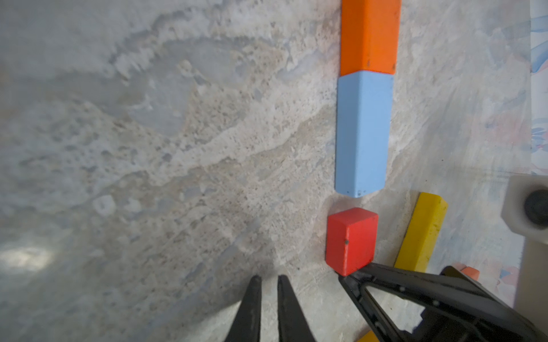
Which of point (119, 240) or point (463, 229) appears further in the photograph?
point (463, 229)

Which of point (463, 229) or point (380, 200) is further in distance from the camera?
point (463, 229)

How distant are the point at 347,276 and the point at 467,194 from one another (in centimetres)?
25.4

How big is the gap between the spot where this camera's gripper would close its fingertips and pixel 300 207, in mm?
38

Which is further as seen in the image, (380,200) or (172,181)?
(380,200)

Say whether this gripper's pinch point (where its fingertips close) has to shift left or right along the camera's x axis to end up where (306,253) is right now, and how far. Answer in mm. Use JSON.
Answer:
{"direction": "right", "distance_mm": 21}

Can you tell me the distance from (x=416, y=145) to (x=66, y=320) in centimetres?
22.2

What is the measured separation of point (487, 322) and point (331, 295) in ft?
0.248

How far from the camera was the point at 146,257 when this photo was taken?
70 mm

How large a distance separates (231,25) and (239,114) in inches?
1.18

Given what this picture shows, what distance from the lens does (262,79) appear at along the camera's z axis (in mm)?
81

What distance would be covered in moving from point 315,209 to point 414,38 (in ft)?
0.436

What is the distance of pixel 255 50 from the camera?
3.04 inches

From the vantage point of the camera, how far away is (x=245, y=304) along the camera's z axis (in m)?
0.073

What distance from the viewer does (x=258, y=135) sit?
0.276 ft

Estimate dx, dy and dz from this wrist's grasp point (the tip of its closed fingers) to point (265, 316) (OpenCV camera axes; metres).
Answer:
(-0.002, 0.022, 0.009)

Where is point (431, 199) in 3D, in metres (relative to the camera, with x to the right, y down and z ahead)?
(0.143, 0.021, 0.170)

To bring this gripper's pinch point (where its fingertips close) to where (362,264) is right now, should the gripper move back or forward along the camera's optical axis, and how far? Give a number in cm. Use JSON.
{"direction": "forward", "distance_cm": 2.4}

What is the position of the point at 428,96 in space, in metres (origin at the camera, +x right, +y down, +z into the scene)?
(0.130, -0.060, 0.157)

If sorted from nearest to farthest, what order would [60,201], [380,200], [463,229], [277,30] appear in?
[60,201]
[277,30]
[380,200]
[463,229]

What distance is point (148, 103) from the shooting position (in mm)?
62

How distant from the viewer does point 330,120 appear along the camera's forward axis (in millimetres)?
105

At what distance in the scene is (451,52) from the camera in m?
0.165

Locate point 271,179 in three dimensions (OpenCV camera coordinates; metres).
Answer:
(0.001, 0.002, 0.092)

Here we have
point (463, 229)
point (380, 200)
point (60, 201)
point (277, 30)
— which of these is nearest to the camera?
point (60, 201)

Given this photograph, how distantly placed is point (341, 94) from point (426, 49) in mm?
103

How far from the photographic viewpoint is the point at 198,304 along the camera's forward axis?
83 mm
